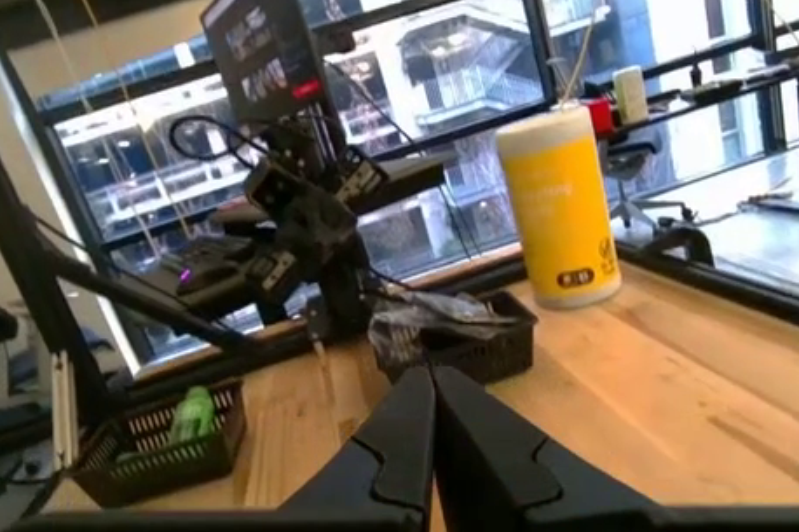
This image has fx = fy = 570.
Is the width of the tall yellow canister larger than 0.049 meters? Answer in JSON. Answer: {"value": true}
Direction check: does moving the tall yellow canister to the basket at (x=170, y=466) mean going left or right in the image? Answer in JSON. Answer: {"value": "left"}
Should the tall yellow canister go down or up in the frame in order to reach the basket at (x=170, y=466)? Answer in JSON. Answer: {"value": "down"}
